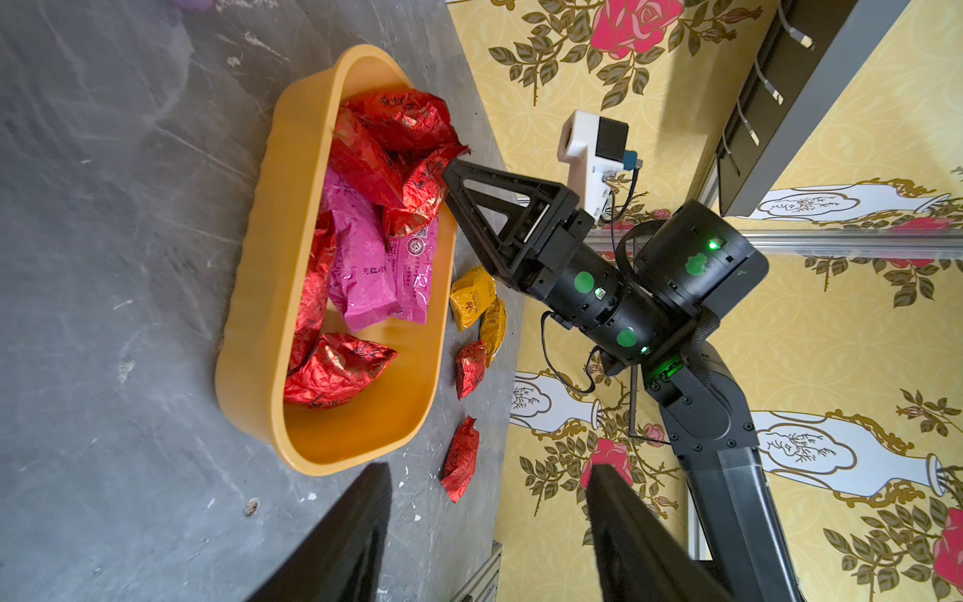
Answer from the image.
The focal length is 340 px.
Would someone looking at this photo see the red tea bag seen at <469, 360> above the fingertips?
yes

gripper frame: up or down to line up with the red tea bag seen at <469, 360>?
down

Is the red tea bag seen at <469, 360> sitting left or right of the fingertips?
left

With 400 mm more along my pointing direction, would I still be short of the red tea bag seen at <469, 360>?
no

